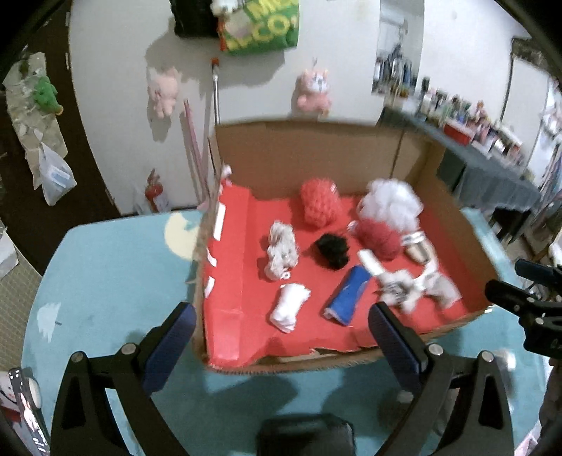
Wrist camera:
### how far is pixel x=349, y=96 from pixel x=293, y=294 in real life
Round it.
114 cm

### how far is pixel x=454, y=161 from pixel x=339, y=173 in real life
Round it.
61 cm

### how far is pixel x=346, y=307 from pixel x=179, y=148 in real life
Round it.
123 cm

